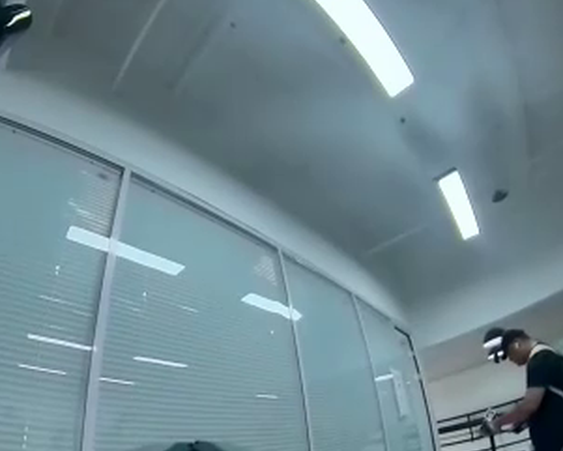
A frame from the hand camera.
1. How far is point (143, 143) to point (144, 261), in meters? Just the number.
0.628
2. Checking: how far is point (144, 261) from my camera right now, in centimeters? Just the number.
90.4
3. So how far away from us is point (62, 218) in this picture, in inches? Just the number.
28.4
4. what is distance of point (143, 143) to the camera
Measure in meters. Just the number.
1.230
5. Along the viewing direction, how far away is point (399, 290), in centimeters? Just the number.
374.4
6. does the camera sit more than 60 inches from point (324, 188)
Yes.
